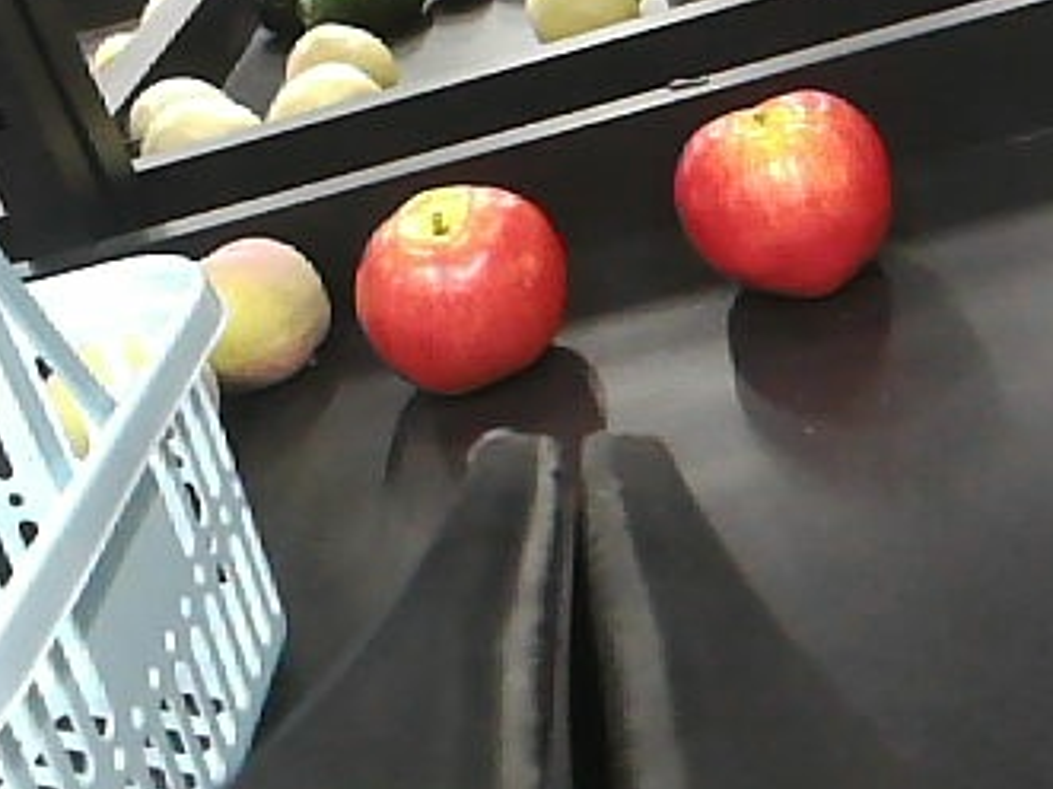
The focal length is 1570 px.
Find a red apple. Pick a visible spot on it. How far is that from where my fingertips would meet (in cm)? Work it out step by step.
Where the fingertips would meet: at (563, 557), depth: about 12.0 cm
Red apple: at (781, 189), depth: about 68.3 cm
Forward = object depth - fingertip depth = 68.3 - 12.0 = 56.3 cm
Right of the fingertips: about 9.5 cm
Down from the fingertips: about -1.9 cm
Straight-line distance = sqrt(forward^2 + right^2 + down^2) = sqrt(56.3^2 + 9.5^2 + (-1.9)^2) = 57.1 cm
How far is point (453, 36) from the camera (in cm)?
124.5
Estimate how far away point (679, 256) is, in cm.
80.0
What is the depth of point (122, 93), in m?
1.139
